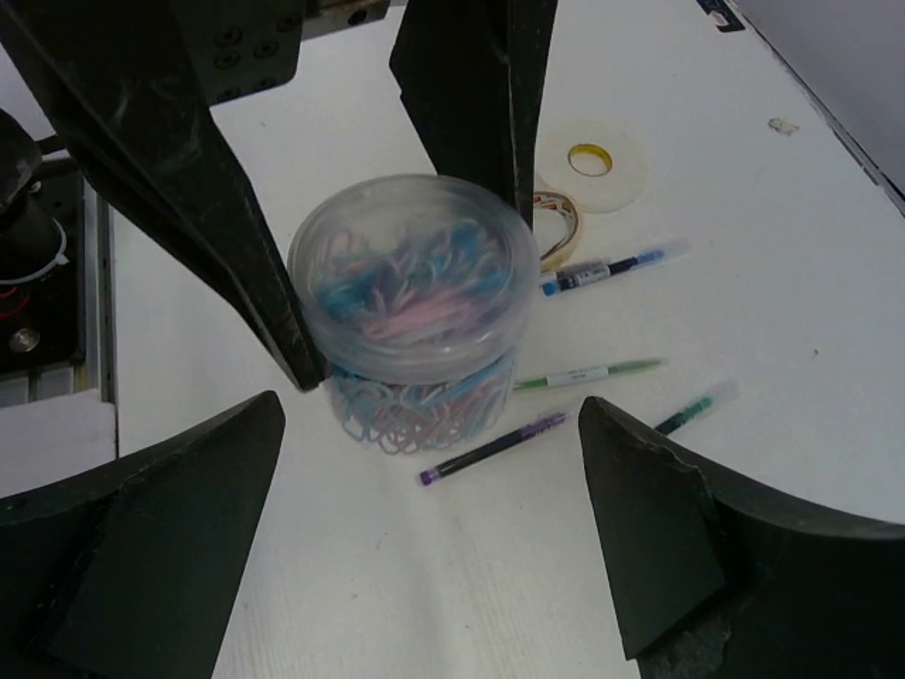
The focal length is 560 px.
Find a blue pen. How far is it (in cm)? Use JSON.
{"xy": [661, 253], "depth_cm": 48.0}
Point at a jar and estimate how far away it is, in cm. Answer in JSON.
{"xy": [413, 268], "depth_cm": 13.6}
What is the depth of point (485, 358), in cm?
12.3
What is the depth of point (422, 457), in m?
0.385
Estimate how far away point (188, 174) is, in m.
0.097
